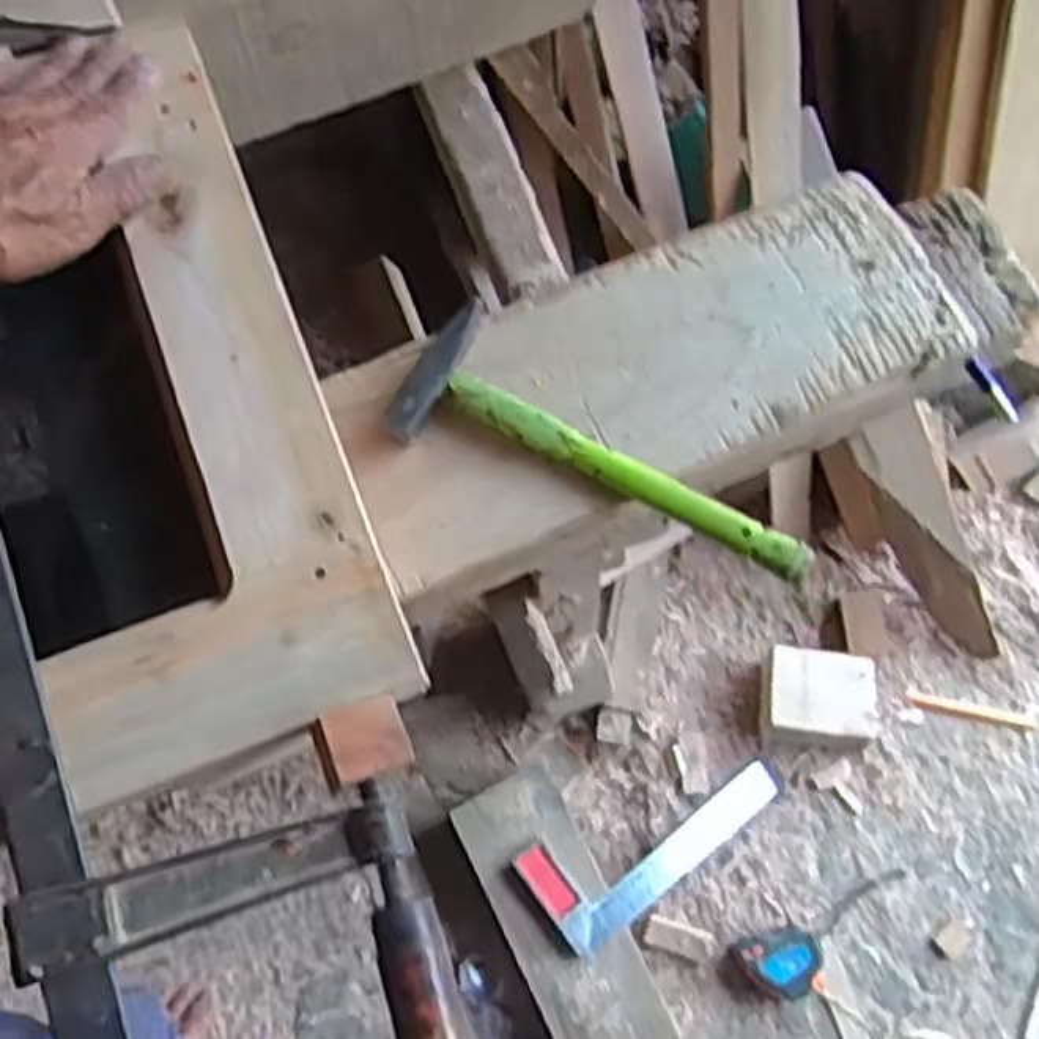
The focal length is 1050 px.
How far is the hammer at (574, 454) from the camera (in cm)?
56.6
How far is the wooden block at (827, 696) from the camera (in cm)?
118.6
